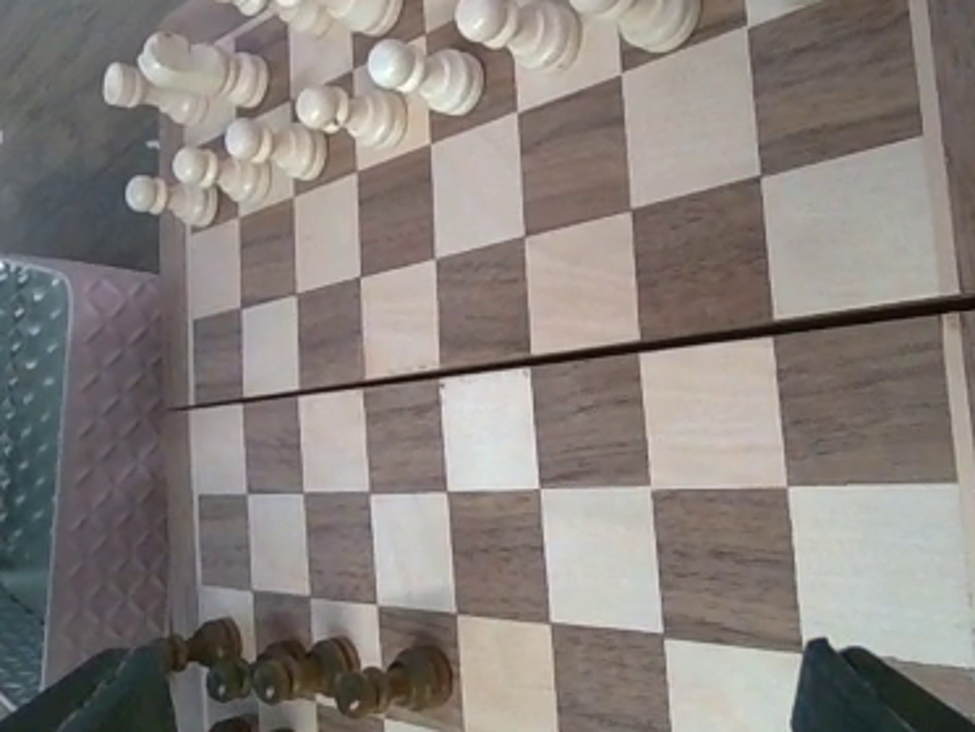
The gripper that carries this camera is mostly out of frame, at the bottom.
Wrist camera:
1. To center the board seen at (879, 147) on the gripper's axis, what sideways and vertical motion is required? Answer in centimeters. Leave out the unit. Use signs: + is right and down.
(7, -3)
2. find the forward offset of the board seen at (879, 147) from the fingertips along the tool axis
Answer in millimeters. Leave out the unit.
103
